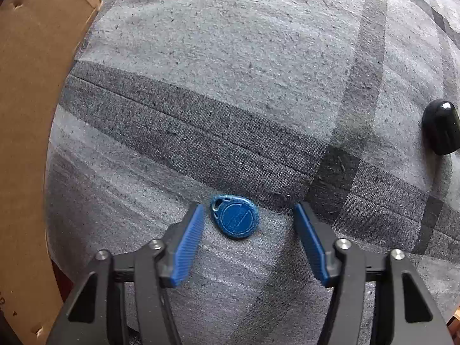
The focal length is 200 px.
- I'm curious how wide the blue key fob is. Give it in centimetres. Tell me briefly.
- Around 3.0cm across.
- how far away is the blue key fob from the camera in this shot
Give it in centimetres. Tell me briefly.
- About 11.8cm from the camera.
